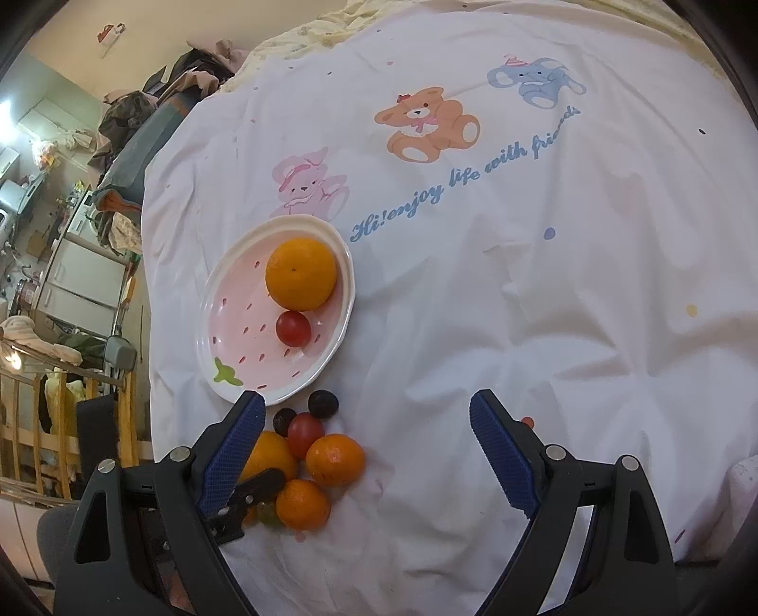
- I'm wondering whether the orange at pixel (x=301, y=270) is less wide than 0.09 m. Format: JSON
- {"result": true}
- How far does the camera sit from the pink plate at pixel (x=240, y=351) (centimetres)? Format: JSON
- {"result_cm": 29.0}
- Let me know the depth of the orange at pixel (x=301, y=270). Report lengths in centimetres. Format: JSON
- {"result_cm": 23.1}
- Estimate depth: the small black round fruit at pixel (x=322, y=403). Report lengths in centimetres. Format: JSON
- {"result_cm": 22.2}
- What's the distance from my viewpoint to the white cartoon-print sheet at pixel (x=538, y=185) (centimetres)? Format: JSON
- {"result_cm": 19.5}
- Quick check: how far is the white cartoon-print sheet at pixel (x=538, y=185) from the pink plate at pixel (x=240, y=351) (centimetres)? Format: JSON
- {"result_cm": 32.8}
